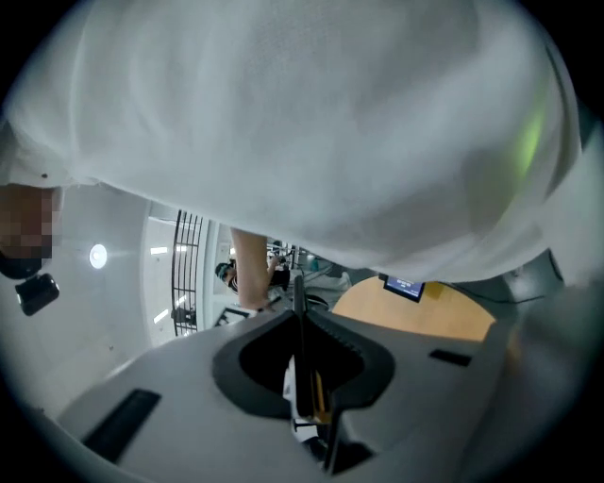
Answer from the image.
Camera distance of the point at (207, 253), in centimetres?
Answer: Looks like 370.8 centimetres.
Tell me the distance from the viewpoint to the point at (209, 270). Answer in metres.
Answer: Somewhere near 3.688 metres.
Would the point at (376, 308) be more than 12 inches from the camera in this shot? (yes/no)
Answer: yes
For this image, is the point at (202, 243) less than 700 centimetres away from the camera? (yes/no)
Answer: yes
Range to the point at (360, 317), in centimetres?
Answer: 56.5 centimetres from the camera.
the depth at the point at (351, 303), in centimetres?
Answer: About 63.6 centimetres from the camera.
